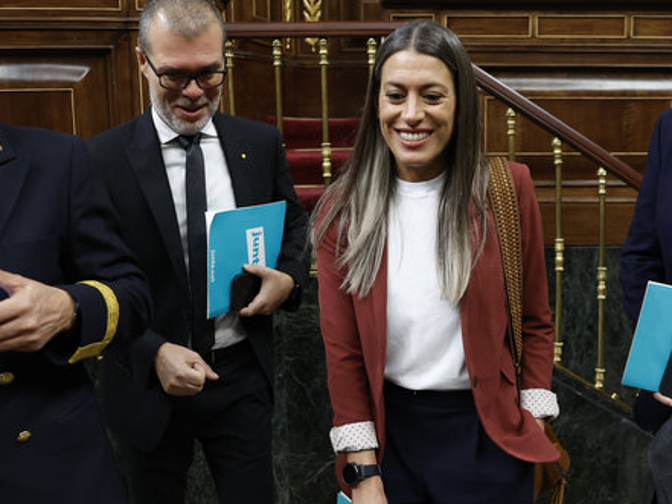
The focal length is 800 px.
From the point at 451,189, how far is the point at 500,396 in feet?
1.30

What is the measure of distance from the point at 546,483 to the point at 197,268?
89 centimetres

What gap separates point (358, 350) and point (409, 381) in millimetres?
111

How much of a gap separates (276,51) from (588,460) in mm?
1985

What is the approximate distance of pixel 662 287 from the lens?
163 cm

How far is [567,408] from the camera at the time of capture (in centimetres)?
309

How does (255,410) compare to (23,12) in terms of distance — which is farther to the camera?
(23,12)

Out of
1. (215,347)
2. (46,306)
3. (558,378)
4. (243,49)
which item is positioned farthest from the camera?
(243,49)

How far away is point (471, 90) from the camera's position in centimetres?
145

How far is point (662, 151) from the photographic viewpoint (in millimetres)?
1820

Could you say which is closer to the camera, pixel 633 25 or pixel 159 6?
pixel 159 6

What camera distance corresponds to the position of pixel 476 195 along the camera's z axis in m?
1.48

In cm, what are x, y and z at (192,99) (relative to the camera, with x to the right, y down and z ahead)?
(-31, -33, 178)

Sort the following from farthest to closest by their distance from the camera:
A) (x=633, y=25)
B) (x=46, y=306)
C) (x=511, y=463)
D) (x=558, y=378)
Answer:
(x=633, y=25), (x=558, y=378), (x=511, y=463), (x=46, y=306)

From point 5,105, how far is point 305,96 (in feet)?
10.0

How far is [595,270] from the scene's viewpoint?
3488 millimetres

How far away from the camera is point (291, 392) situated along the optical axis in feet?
9.76

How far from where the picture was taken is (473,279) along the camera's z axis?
1.44 metres

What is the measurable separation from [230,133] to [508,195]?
711mm

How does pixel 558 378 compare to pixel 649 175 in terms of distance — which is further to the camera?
pixel 558 378

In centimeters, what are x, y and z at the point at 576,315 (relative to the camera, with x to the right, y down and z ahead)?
(107, 28, 348)

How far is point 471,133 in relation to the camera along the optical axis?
146 cm

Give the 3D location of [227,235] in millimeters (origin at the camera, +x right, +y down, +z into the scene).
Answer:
(-225, -34, 1706)
